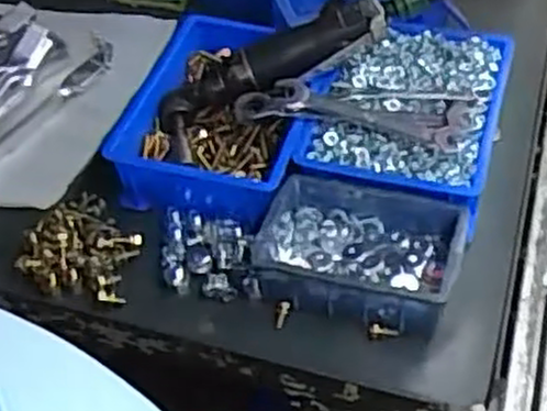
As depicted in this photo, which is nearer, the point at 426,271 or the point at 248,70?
the point at 426,271

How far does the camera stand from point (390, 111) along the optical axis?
2.246 ft

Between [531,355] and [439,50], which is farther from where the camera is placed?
[439,50]

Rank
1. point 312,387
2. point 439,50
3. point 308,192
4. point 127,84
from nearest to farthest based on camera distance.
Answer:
point 312,387 → point 308,192 → point 439,50 → point 127,84

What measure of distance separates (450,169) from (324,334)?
0.522ft

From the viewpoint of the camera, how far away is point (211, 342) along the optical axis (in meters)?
0.614

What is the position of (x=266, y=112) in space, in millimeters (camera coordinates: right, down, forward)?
(-6, -76, 685)

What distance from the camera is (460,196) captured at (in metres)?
0.627

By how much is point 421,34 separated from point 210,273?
29.5cm

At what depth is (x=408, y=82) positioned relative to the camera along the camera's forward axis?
71.3cm

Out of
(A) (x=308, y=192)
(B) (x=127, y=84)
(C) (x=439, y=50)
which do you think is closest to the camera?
(A) (x=308, y=192)

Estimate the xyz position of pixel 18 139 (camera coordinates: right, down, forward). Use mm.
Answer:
(-232, -60, 761)

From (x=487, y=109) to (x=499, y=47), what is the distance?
80 millimetres

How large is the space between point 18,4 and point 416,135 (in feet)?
1.568

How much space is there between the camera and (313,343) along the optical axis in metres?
0.612

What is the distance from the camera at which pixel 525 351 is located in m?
0.609

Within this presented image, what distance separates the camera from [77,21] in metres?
0.892

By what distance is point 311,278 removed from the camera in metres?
0.598

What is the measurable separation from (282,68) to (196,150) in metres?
0.101

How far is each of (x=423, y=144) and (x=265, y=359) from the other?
20.4 cm

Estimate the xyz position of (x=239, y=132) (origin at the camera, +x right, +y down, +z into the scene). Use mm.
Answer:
(-30, -65, 742)

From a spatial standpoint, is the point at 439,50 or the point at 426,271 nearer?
the point at 426,271

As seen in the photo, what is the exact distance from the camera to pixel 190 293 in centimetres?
65.1
